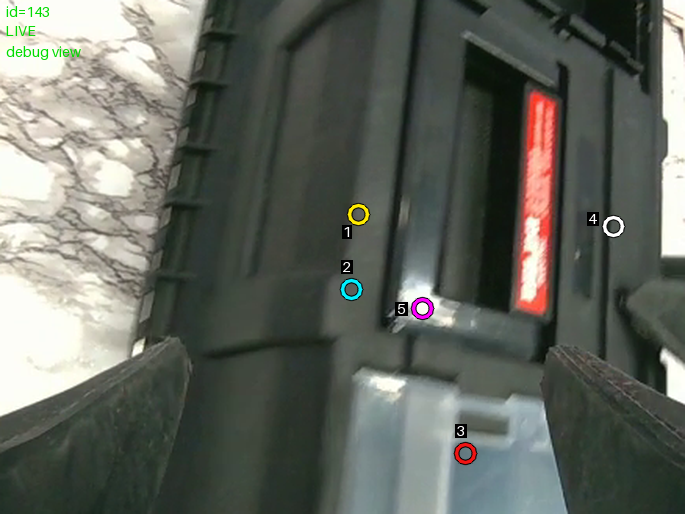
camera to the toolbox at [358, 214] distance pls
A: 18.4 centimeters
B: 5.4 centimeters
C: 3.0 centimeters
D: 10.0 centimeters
A

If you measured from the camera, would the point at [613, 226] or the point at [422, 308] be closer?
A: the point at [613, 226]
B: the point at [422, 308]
B

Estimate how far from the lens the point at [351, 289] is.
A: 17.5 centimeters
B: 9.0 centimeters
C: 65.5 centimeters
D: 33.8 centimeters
A

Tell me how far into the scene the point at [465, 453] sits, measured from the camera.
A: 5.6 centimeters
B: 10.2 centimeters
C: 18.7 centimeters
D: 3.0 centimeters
C

